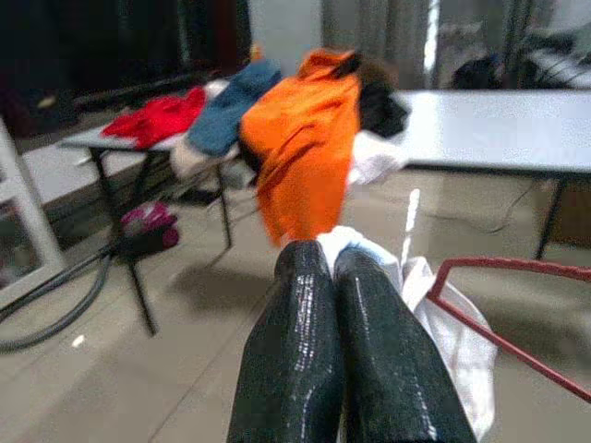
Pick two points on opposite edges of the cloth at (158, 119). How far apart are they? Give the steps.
Real size ≈ 23.5 cm
Edges: (123, 136), (205, 98)
Size in the image = √((205 - 123)² + (136 - 98)²) = 90 px
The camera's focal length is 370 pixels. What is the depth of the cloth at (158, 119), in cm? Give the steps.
Distance = focal length × real size / size in the image = 370 × 23.5 / 90 = 96.6 cm
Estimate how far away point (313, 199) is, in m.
0.71
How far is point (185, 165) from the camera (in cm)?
77.4
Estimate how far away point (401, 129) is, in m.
0.83
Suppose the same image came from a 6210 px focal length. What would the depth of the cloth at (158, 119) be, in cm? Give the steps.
Distance = focal length × real size / size in the image = 6210 × 23.5 / 90 = 1621.5 cm
